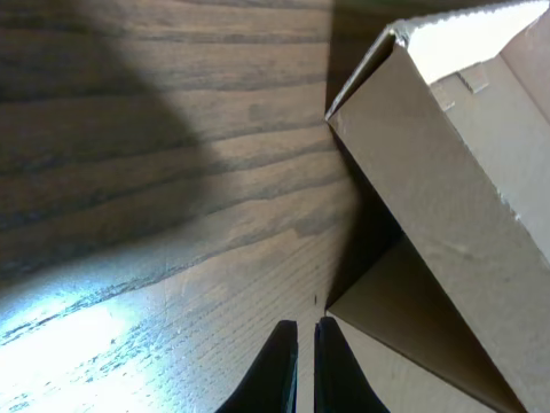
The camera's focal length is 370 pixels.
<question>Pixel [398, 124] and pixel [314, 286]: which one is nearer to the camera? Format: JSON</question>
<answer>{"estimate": "pixel [398, 124]"}</answer>
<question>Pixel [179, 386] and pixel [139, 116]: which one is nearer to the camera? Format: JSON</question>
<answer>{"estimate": "pixel [139, 116]"}</answer>
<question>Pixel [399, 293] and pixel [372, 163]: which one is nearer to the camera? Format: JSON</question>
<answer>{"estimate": "pixel [372, 163]"}</answer>
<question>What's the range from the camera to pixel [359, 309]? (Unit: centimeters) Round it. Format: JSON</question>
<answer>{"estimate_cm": 18}</answer>
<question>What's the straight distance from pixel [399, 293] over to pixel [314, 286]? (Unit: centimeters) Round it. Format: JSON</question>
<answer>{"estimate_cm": 5}</answer>
